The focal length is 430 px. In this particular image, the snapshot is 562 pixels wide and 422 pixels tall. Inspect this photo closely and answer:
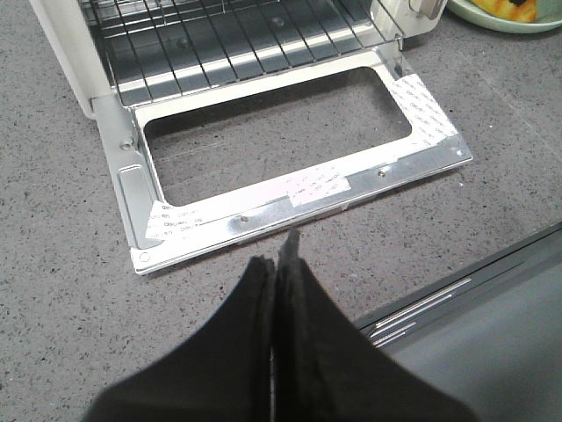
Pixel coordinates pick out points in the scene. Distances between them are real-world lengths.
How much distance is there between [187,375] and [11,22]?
0.536m

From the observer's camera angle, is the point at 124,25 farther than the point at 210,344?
Yes

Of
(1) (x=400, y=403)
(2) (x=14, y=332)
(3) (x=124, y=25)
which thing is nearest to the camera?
(1) (x=400, y=403)

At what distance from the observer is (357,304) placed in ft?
1.079

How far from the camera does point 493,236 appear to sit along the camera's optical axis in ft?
1.201

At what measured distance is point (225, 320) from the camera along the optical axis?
8.5cm

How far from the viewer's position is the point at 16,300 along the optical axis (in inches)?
12.43

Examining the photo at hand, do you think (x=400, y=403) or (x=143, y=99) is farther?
(x=143, y=99)

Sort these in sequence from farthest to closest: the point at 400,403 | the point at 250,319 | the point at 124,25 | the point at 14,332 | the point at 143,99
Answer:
the point at 124,25 > the point at 143,99 > the point at 14,332 > the point at 250,319 > the point at 400,403

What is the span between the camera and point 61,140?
0.392m

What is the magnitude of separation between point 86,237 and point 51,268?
0.033m

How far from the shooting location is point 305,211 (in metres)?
0.331

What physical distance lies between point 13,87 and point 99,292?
9.34 inches

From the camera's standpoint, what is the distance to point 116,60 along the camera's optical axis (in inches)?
15.22

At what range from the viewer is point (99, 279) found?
327mm

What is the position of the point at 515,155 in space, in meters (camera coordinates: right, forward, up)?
(0.223, 0.413, 0.035)

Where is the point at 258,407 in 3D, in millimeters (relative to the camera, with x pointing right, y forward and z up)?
(-3, 61, -31)

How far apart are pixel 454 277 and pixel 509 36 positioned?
31.9cm

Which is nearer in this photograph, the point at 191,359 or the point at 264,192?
the point at 191,359

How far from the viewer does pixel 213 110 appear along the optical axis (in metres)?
0.420

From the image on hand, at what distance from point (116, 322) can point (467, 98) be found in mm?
390

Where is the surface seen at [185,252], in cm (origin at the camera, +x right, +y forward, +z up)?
(-6.9, 30.7, -4.4)

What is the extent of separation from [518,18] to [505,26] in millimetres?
29
